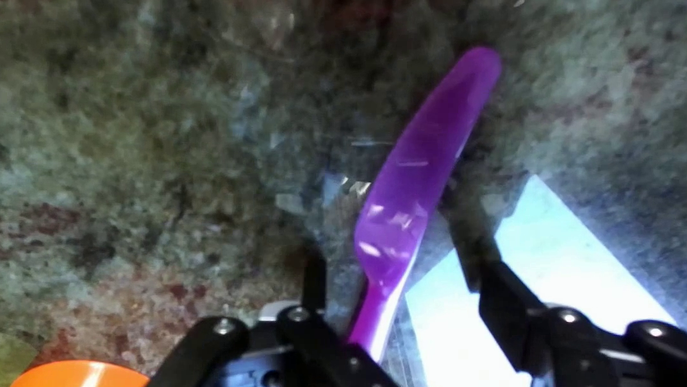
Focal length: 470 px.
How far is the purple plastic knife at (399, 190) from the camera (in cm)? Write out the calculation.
True span ~ 2.1 cm
Edges: (374, 180), (436, 206)
Span in the image = sqrt((436 - 374)**2 + (206 - 180)**2) = 67 px
Distance = focal length * true span / span in the image = 470 * 2.1 / 67 = 14.7 cm
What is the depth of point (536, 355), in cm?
13.0
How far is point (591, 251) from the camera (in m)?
0.165
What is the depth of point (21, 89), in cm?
13.0
